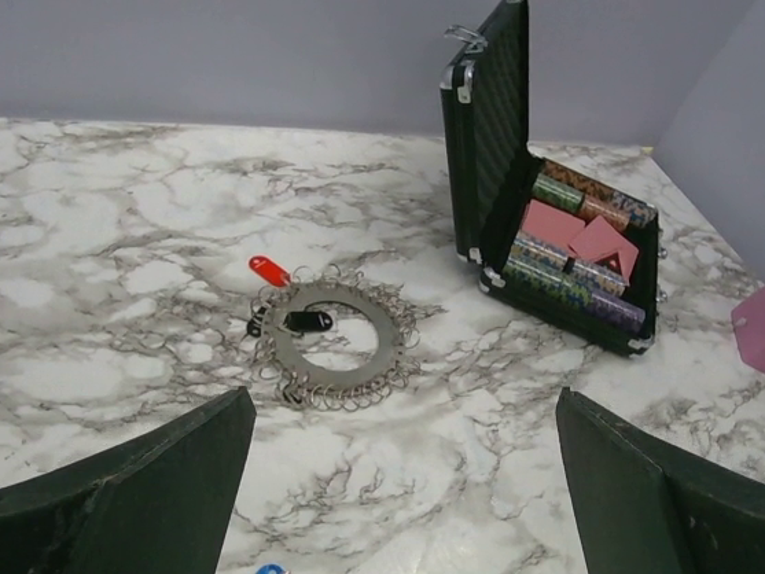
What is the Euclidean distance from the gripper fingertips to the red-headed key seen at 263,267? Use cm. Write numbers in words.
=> forty-four centimetres
